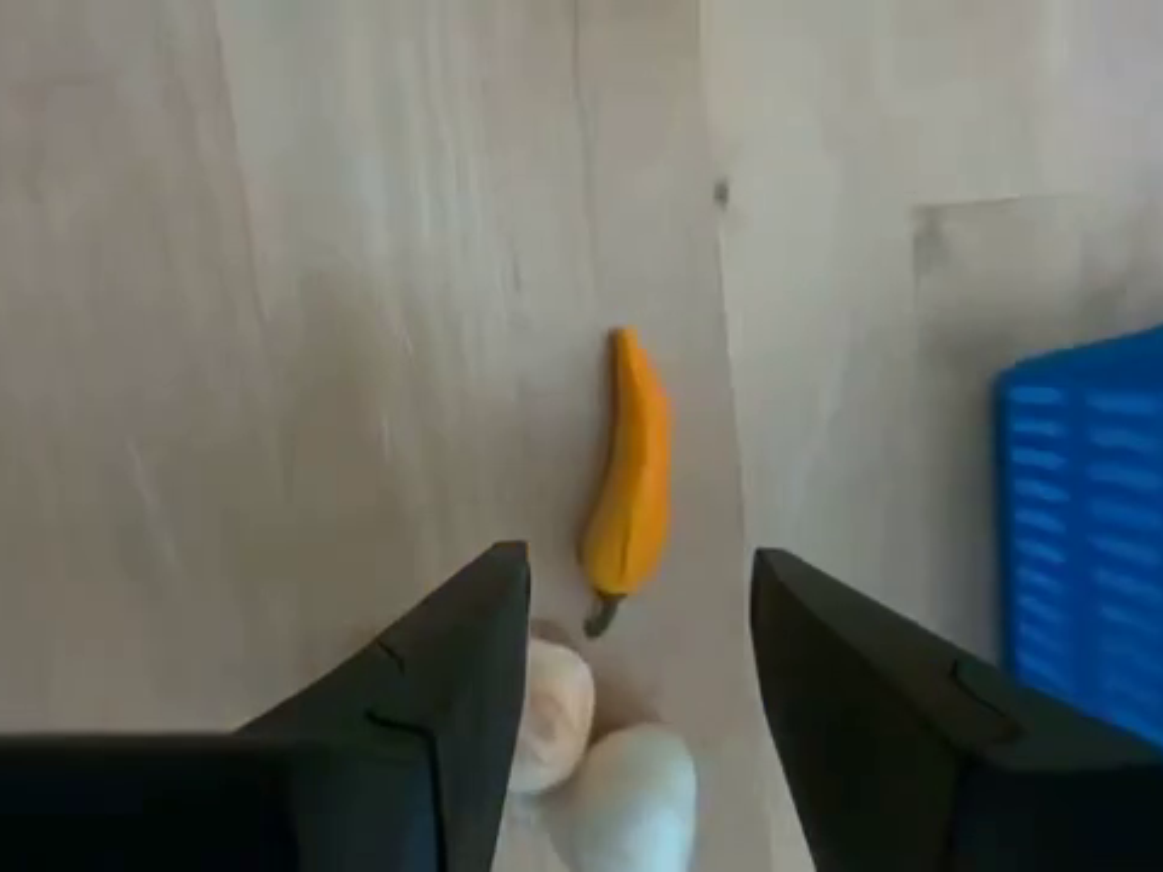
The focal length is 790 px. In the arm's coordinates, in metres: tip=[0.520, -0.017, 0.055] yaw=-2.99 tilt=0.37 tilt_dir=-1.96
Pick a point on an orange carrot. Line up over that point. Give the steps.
Orange carrot: pixel (631, 492)
Where the gripper would land: (571, 518)
Error right in the image: about 0.010 m
Error up in the image: about 0.006 m
Image right, in the arm's axes = (cos(yaw), sin(yaw)) = (cos(-2.99), sin(-2.99)) = (-0.989, -0.151)
Image up, in the arm's axes = (-sin(yaw), cos(yaw)) = (0.151, -0.989)
Move = error right * image right + error up * image up = 0.010 * (-0.989, -0.151) + 0.006 * (0.151, -0.989) = (-0.009, -0.007) m
Target = tip + move = (0.520, -0.017) + (-0.009, -0.007) = (0.511, -0.024) m
Length of the move = sqrt((-0.009)^2 + (-0.007)^2) = 0.011 m
Lined up before the move (within 0.02 m)? 0.011 < 0.02, so yes
